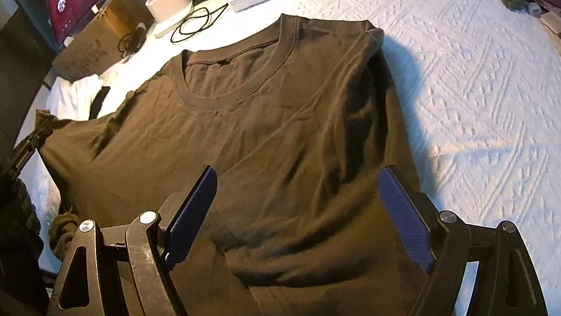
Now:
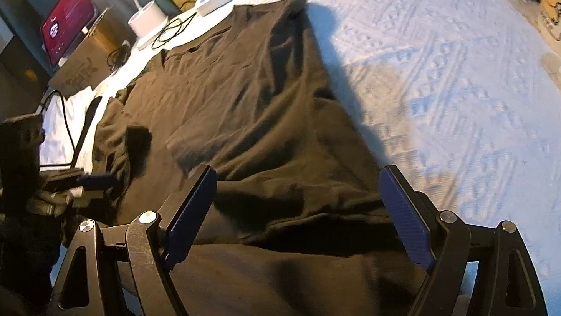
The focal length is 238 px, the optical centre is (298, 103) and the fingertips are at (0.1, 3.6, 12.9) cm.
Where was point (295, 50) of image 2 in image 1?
[376, 124]
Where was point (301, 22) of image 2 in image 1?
[380, 74]
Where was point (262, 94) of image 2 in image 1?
[328, 179]
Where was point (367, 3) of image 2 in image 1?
[455, 58]
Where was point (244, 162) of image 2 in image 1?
[304, 271]
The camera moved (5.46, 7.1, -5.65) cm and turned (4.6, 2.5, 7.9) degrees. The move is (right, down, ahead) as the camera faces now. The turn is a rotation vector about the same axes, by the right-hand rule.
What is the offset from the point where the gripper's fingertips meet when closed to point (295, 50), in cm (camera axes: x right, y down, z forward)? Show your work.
In image 1: (376, 124)
Lens distortion: small
With the camera's turn undone = (376, 124) rotated by (-4.6, -2.5, -7.9) degrees = (369, 133)
Shift in y = 133 - 50 = 83 px
Pixels from centre = 133 - 103 = 30 px
Depth = (focal length * move down - pixels from centre * move ahead) / shift = (238 * 7.1 - 30 * (-5.65)) / 83 = (1689.8 - (-169.5)) / 83 = 1859.3 / 83 = 22.4 cm
Right of the camera = (x - centre x) * depth / focal length = (295 - 298) * 22.4 / 238 = -0.3 cm
Down from the camera = (y - centre y) * depth / focal length = (50 - 103) * 22.4 / 238 = -5.0 cm
Offset = (right, down, depth) - fingertips = (-0.3, -5.0, 22.4) - (0.1, 3.6, 12.9) = (-0.4, -8.6, 9.5) cm
Would the fingertips close on that exact spot? no
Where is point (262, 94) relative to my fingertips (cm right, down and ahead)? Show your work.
In image 1: (328, 179)
Lens distortion: small
With the camera's turn undone = (328, 179) rotated by (-4.6, -2.5, -7.9) degrees = (330, 196)
Shift in y = 196 - 94 = 102 px
Pixels from centre = 196 - 103 = 93 px
Depth = (focal length * move down - pixels from centre * move ahead) / shift = (238 * 7.1 - 93 * (-5.65)) / 102 = (1689.8 - (-525.45)) / 102 = 2215.25 / 102 = 21.7 cm
Right of the camera = (x - centre x) * depth / focal length = (262 - 298) * 21.7 / 238 = -3.3 cm
Down from the camera = (y - centre y) * depth / focal length = (94 - 103) * 21.7 / 238 = -0.8 cm
Offset = (right, down, depth) - fingertips = (-3.3, -0.8, 21.7) - (0.1, 3.6, 12.9) = (-3.4, -4.4, 8.8) cm
Would the fingertips close on that exact spot? no
